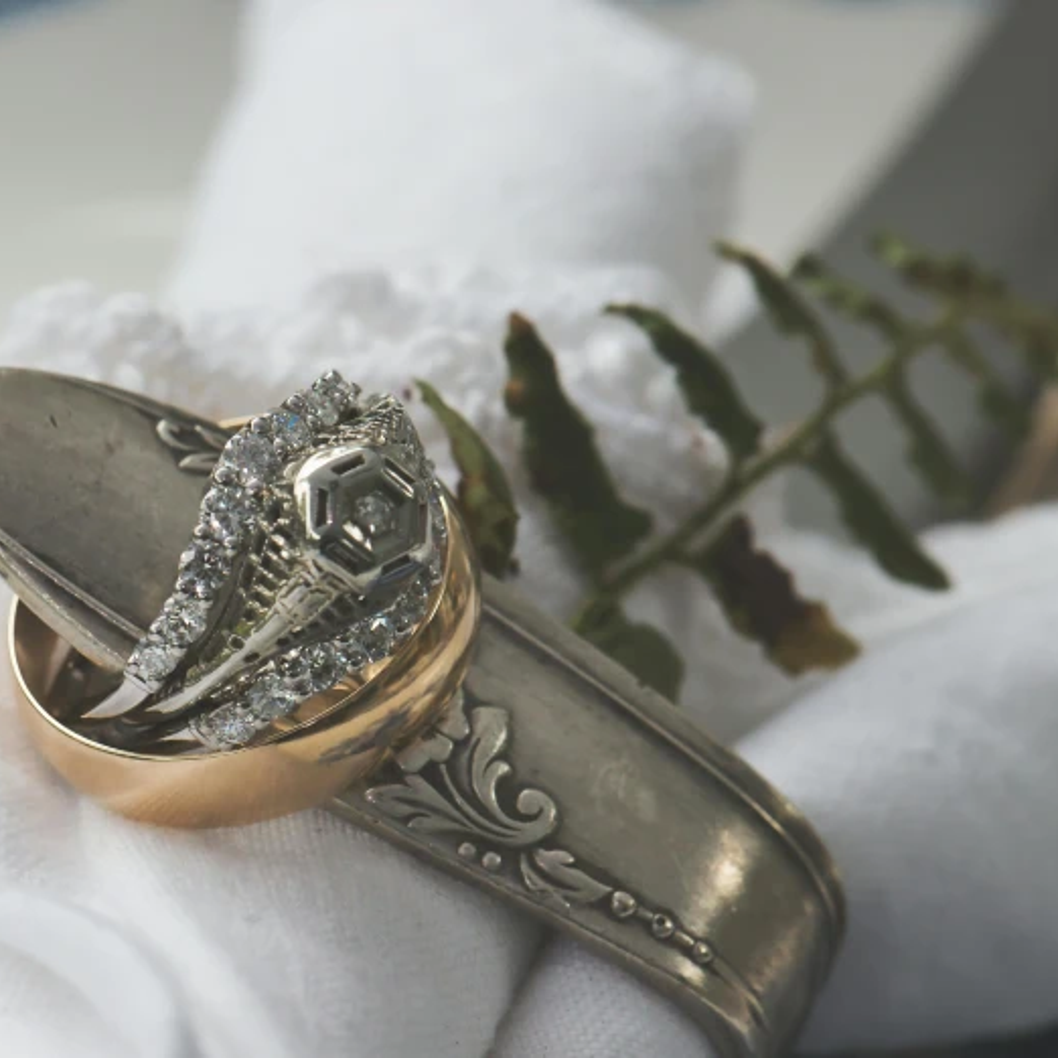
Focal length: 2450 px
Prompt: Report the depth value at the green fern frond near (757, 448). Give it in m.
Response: roughly 0.132 meters

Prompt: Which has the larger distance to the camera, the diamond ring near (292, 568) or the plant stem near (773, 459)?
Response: the plant stem

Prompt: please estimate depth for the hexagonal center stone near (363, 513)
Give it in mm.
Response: roughly 102 millimeters

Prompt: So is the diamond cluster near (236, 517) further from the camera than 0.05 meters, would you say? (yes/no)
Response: yes

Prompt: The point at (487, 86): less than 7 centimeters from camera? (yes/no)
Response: no

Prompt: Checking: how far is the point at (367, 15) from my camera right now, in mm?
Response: roughly 175 millimeters

